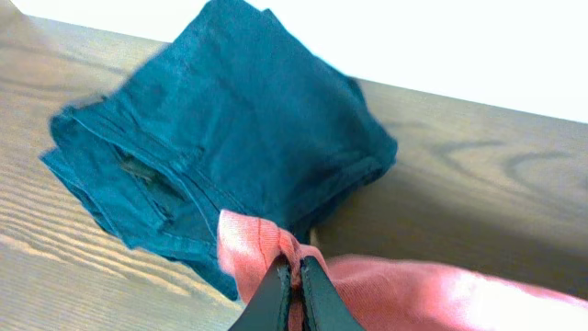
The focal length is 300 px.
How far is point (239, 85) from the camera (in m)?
0.325
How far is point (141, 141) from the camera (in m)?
0.276
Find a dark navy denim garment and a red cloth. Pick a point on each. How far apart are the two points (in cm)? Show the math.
Dark navy denim garment: pixel (235, 129), depth ≈ 30.4 cm
Red cloth: pixel (482, 303), depth ≈ 23.8 cm
Offset across the image ≈ 25.9 cm
Depth offset = 30.4 - 23.8 = 6.6 cm
Distance = √(offset across the image² + depth offset²) = √(25.9² + 6.6²) = 26.7 cm
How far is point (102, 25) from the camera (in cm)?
48.7
